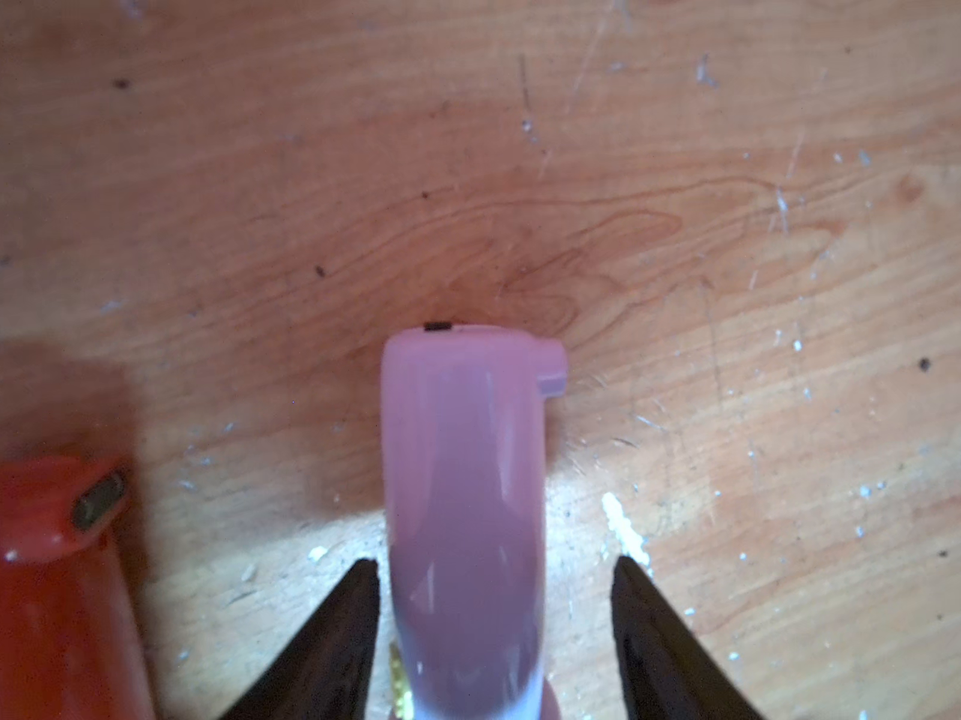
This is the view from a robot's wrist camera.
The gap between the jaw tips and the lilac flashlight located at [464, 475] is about 3.1 centimetres.
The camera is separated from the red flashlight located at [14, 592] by 7.5 centimetres.
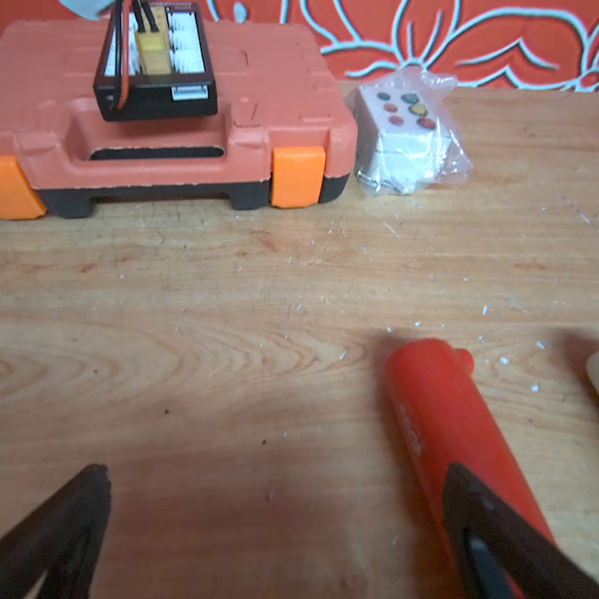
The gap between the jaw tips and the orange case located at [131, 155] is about 20.5 centimetres.
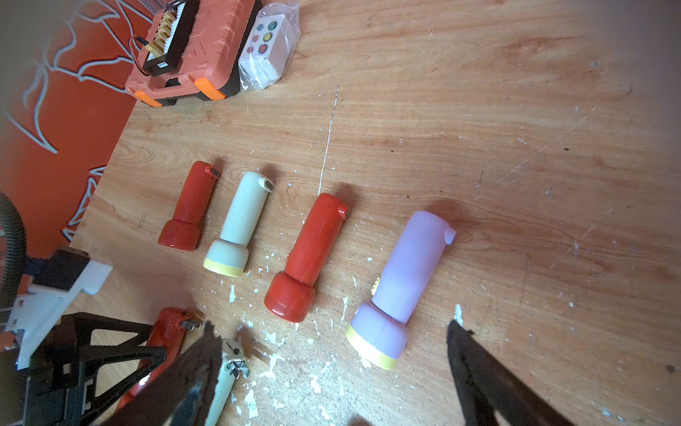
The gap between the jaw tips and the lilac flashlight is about 11.8 centimetres.
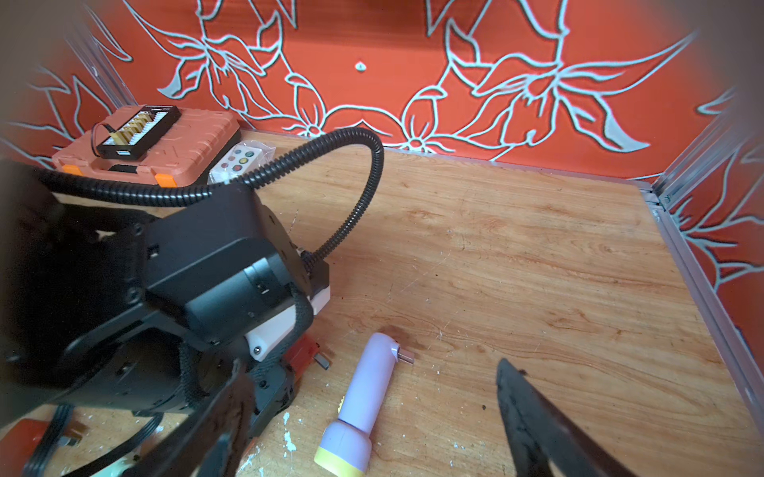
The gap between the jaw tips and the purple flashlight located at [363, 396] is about 19.2 centimetres.
